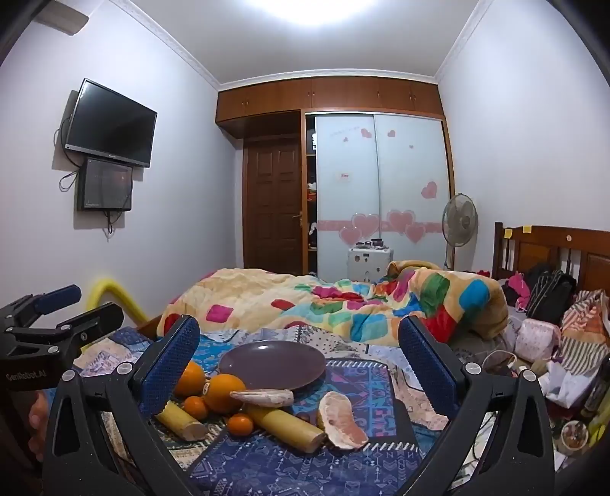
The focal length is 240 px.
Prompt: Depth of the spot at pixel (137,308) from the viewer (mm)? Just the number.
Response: 1292

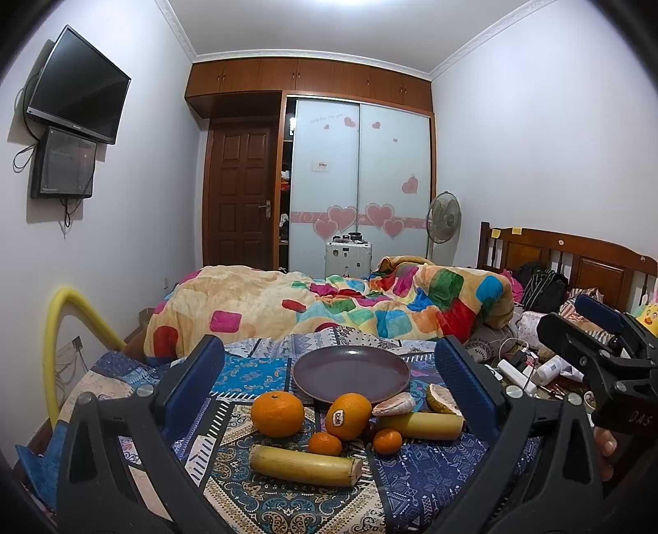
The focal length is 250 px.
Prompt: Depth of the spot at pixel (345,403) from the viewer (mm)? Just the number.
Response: 257

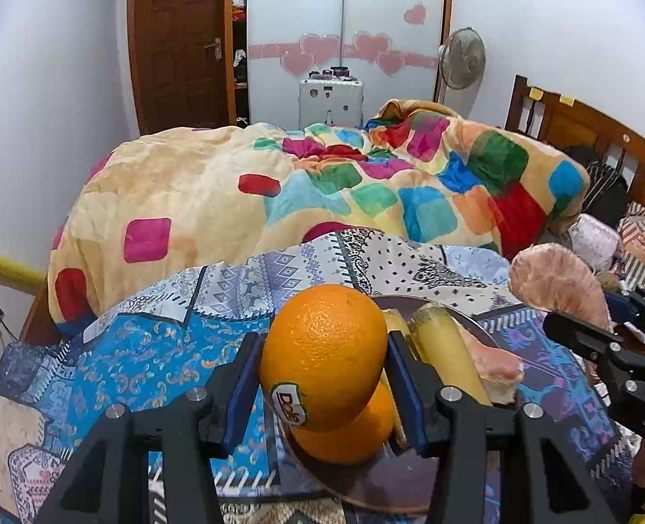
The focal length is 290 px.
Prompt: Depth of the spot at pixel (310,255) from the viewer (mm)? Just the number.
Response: 395

